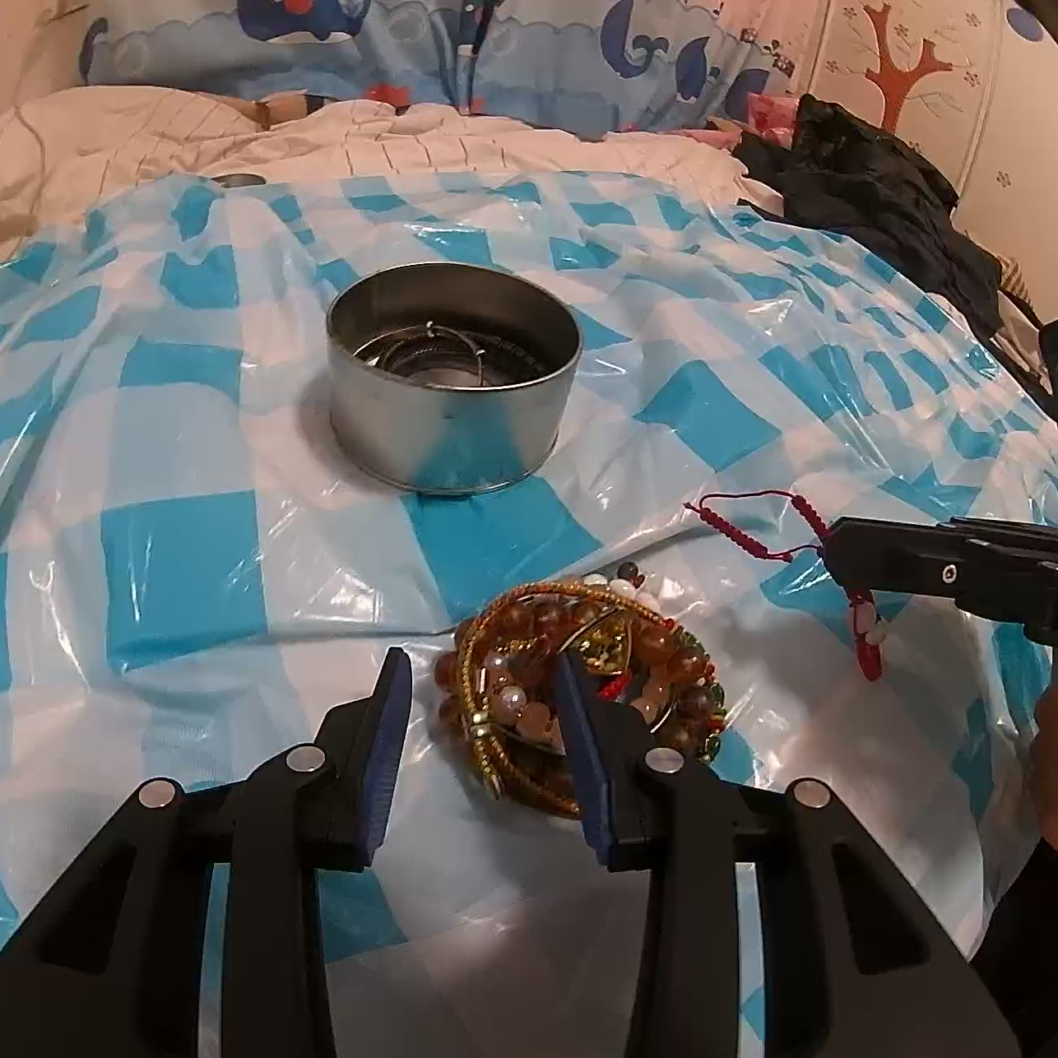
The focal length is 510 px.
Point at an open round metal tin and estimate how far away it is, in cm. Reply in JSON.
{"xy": [454, 420], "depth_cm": 16.2}
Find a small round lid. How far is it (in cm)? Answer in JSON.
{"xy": [240, 179], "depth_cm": 45.4}
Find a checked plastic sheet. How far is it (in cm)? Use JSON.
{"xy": [178, 577], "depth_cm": 13.7}
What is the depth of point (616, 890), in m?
0.098
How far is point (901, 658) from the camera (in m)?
0.139
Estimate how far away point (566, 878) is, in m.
0.101
